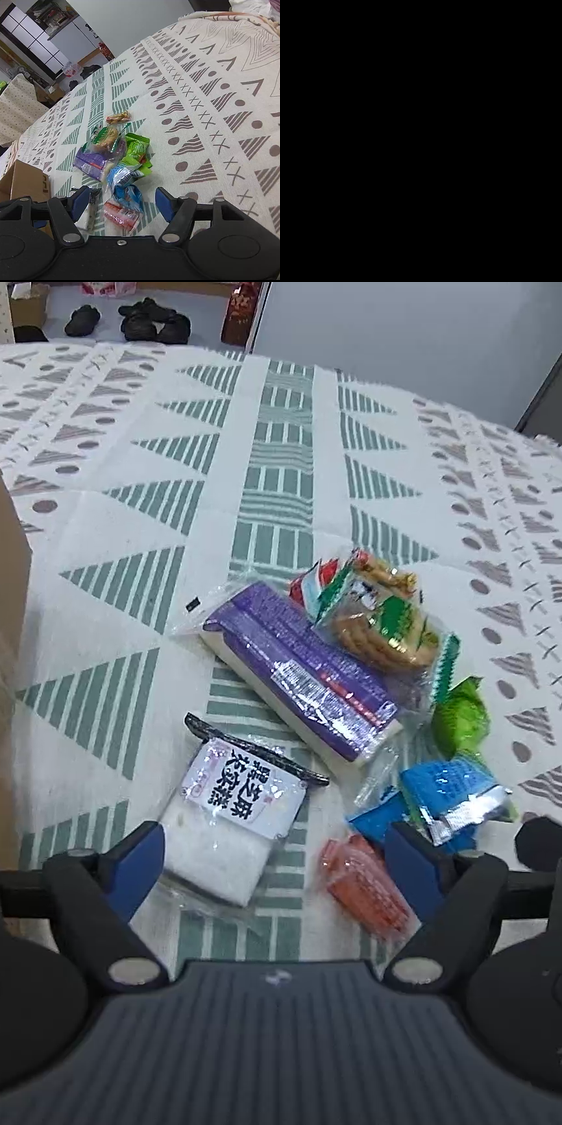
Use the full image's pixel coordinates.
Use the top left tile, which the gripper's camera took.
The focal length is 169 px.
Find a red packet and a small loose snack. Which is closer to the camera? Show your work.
Red packet: at (120, 214), depth ~ 21.4 cm
Small loose snack: at (118, 117), depth ~ 34.1 cm
Depths: 21.4 < 34.1
Answer: red packet
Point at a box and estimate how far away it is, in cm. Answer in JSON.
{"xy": [24, 180], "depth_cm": 30.6}
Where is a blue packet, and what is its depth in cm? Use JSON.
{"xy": [128, 196], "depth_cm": 20.3}
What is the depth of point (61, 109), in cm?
63.7
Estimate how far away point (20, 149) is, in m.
0.732
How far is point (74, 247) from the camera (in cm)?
5.1
